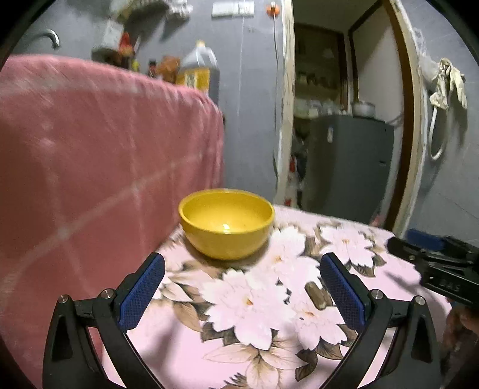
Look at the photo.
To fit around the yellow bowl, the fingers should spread 4.4 inches.
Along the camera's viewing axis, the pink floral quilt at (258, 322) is 6.1 inches out.
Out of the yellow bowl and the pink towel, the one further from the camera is the yellow bowl.
